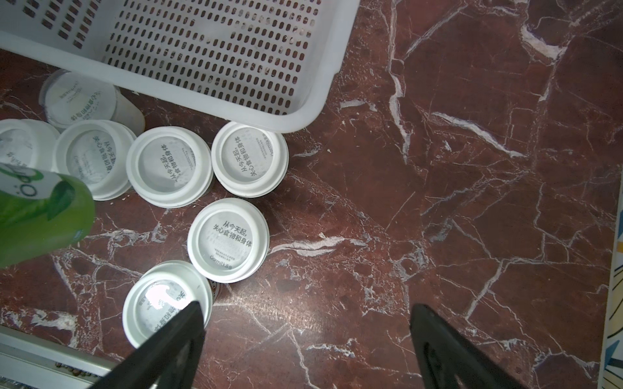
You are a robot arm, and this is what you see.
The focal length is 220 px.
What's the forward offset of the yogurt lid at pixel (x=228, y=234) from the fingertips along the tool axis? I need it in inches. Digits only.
4.0
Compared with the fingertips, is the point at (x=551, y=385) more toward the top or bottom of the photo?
bottom
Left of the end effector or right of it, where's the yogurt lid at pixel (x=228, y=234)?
left
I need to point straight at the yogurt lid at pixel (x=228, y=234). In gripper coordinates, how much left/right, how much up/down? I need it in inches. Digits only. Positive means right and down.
(-2.9, 1.4)
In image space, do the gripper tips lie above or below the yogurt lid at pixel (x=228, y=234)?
below
